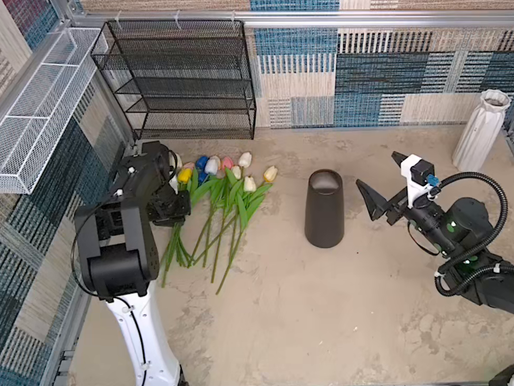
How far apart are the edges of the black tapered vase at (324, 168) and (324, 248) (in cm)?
22.3
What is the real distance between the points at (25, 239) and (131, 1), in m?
0.573
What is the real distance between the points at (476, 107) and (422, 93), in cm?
22.8
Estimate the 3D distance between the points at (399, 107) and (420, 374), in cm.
74.7
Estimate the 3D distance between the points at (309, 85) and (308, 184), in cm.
42.4
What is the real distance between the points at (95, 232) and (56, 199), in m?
0.435
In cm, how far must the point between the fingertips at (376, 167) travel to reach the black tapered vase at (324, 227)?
26.5
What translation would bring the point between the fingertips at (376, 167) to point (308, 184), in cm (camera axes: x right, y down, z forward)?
-13.0, 3.7, 7.8
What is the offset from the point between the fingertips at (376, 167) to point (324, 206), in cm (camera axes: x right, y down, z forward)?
-9.4, 8.8, 12.8
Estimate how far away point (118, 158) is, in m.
1.201
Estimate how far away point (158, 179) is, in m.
0.757
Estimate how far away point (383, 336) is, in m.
0.849
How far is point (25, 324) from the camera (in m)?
0.792
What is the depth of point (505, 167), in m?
1.156
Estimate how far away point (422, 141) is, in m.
1.220
